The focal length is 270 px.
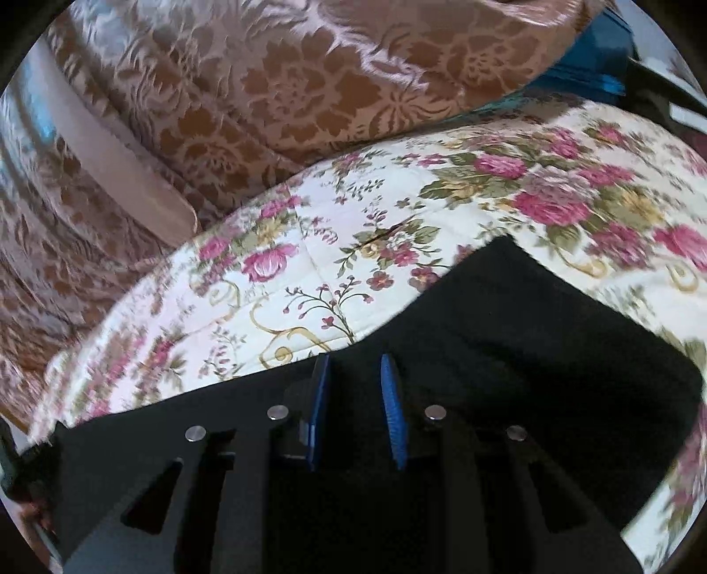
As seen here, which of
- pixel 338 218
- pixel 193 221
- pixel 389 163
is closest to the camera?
pixel 338 218

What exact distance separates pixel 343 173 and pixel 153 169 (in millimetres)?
305

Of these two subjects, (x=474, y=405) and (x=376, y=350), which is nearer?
(x=474, y=405)

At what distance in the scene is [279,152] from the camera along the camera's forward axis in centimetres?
42.0

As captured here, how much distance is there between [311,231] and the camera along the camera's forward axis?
269 millimetres

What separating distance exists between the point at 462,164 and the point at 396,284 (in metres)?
0.171

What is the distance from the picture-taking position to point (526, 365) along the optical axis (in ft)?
0.316

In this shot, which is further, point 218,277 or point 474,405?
point 218,277

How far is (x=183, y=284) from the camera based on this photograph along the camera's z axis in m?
0.309

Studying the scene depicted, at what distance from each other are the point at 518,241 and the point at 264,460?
0.619 feet

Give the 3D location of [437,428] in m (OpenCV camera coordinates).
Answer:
(0.025, 0.038, 0.069)

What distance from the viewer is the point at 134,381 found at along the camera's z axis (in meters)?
0.215

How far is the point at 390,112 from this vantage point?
12.87 inches

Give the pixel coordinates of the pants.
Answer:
[530,353]

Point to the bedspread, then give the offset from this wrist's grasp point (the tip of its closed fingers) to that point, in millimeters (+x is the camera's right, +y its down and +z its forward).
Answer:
(442, 212), offset (73, -106, 79)

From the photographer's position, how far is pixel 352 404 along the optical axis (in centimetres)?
11.3

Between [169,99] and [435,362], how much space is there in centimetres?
47.5

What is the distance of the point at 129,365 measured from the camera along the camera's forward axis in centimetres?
24.0

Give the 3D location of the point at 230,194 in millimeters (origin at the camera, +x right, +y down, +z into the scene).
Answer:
(-226, -188, 441)
